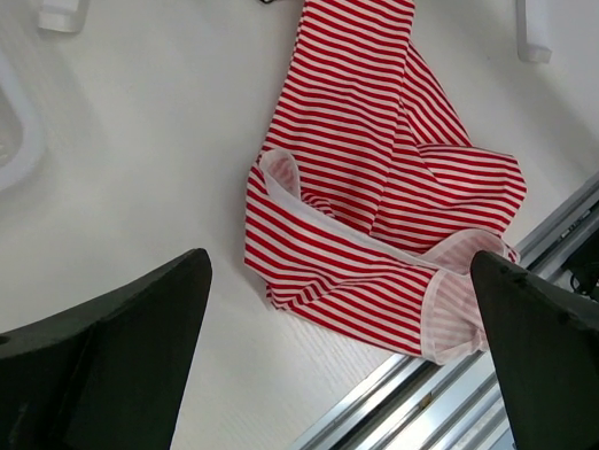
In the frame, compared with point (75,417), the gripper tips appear higher.
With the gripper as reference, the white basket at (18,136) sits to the left.
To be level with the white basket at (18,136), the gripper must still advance 146 millimetres.
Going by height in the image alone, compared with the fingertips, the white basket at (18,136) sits higher.
